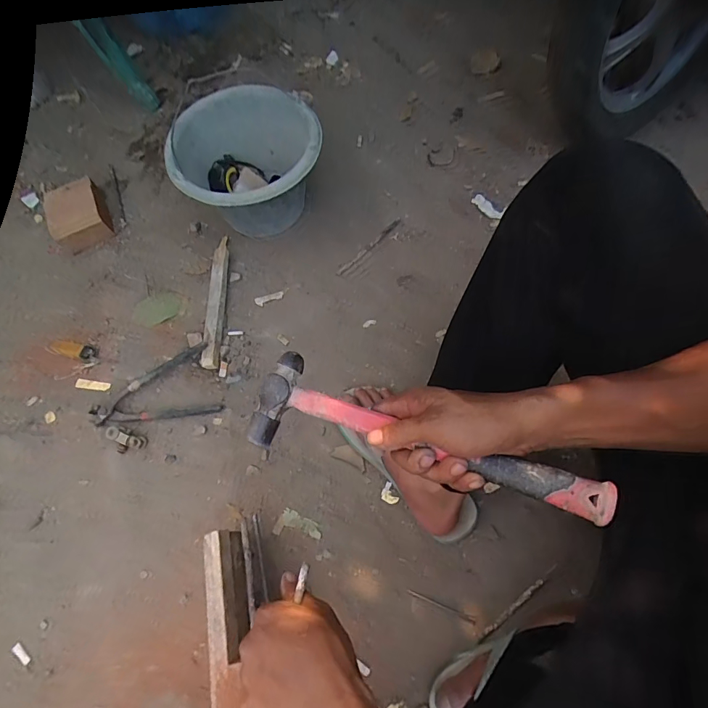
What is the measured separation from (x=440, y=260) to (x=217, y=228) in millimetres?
428

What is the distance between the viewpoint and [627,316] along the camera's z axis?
0.438 m

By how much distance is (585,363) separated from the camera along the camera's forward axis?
486mm

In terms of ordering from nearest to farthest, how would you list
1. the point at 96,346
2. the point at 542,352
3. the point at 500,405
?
1. the point at 500,405
2. the point at 542,352
3. the point at 96,346

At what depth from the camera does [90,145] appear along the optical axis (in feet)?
2.926

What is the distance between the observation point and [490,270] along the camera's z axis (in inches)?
17.55

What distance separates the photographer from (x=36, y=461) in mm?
676

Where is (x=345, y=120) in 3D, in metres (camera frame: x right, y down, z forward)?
(-0.017, -0.486, 0.885)

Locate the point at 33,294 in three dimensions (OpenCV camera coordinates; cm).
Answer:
(-59.5, -11.0, 79.0)

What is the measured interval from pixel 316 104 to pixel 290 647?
38.46 inches

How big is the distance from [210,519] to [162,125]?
0.789 m

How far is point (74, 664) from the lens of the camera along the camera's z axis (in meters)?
0.584

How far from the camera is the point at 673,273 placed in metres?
0.393

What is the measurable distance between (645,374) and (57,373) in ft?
2.741

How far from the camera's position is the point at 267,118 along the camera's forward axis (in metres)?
0.732

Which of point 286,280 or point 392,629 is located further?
point 286,280

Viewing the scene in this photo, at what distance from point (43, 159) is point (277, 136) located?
523mm

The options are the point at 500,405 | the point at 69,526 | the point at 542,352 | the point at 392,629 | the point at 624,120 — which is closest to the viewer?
the point at 500,405

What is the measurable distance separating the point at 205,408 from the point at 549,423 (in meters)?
0.541

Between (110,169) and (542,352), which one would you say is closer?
(542,352)

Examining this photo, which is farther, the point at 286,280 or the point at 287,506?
the point at 286,280

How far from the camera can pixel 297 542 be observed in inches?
24.84

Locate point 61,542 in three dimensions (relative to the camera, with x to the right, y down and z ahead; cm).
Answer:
(-43.7, 28.2, 63.6)
